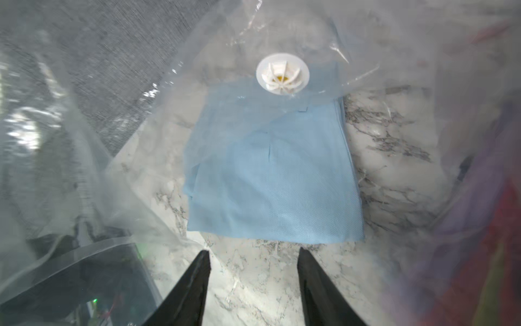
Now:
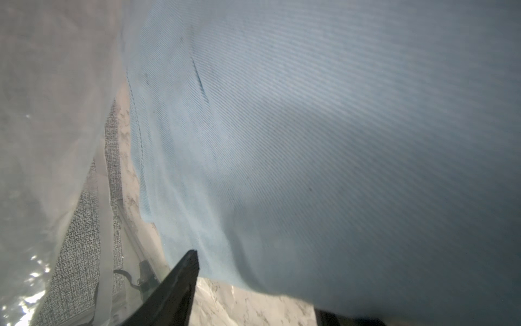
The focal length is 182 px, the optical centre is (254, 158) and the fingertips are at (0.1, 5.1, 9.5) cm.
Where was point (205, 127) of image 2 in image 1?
[263, 169]
